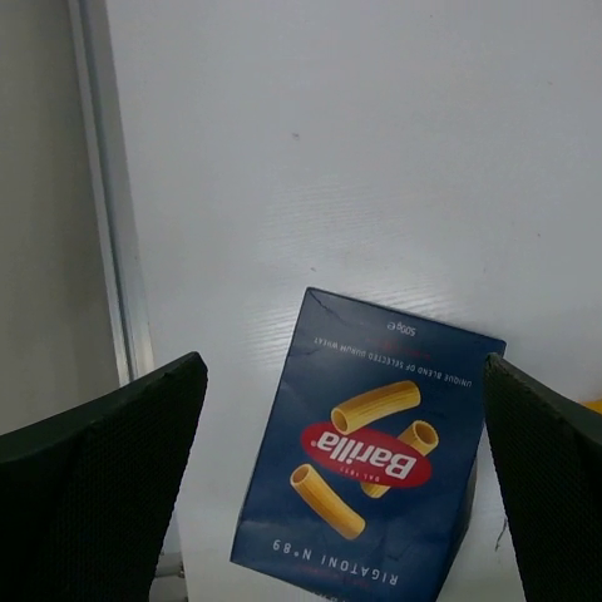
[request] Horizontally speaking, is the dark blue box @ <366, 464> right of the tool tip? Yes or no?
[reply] yes
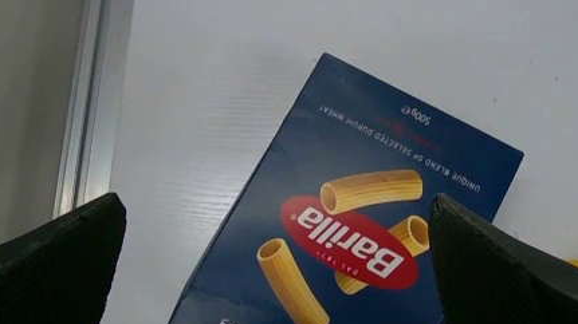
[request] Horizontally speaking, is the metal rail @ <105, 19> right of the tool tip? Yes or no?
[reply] no
